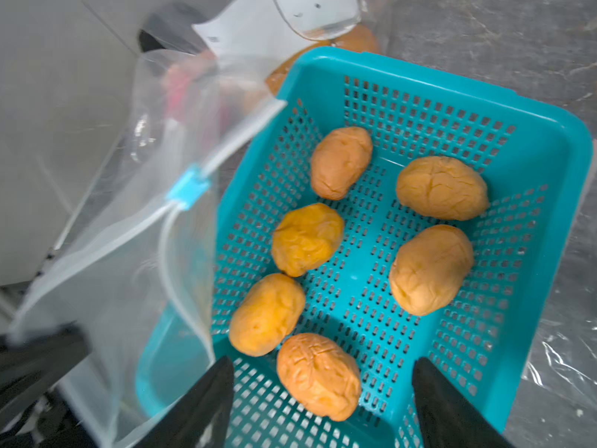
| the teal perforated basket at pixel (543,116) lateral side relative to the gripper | Right. |
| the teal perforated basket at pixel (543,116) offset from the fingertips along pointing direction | 0.149 metres. |
